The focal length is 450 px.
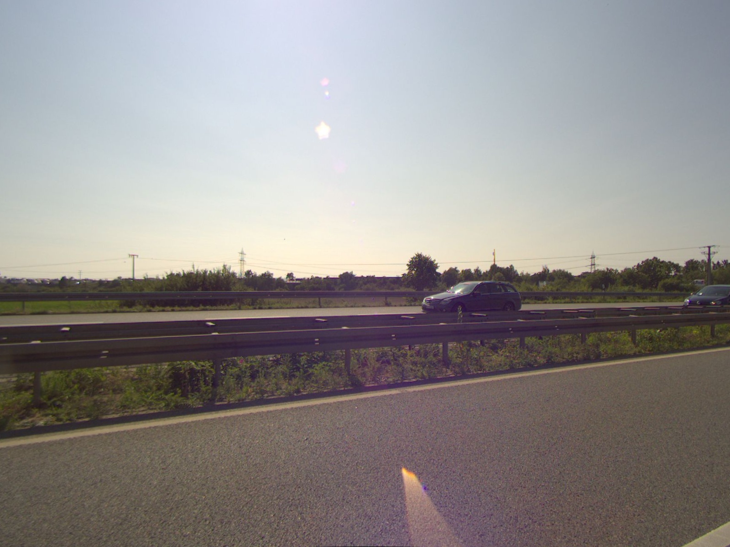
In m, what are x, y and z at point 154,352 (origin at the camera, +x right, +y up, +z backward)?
(-2.54, -0.91, -5.44)

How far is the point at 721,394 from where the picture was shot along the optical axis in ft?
19.4

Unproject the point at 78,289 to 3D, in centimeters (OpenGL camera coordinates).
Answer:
(-1115, -60, -1757)

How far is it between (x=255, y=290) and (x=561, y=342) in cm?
1494

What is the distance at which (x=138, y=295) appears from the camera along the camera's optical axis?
18601 mm

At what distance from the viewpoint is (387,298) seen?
24.7m

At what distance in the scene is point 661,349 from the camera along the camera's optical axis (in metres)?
9.62

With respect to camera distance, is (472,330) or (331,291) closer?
(472,330)

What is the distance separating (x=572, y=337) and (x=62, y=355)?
10.4 meters

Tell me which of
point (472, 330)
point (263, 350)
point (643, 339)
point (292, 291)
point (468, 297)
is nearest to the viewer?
point (263, 350)

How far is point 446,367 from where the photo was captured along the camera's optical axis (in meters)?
7.70

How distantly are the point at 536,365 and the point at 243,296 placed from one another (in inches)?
739

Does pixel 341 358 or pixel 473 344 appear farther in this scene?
pixel 473 344

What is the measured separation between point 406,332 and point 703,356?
617 cm

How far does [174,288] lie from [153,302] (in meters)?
2.84

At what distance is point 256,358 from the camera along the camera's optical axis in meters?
7.20

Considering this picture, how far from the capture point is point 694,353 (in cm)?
919

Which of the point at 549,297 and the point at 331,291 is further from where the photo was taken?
the point at 549,297

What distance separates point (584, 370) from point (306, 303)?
631 inches

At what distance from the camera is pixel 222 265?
2365cm

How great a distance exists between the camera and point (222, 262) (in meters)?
23.5

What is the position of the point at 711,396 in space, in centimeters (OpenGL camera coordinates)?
(450, -154, -579)

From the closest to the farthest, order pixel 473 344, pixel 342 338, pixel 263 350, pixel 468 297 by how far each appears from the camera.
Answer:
pixel 263 350 → pixel 342 338 → pixel 473 344 → pixel 468 297
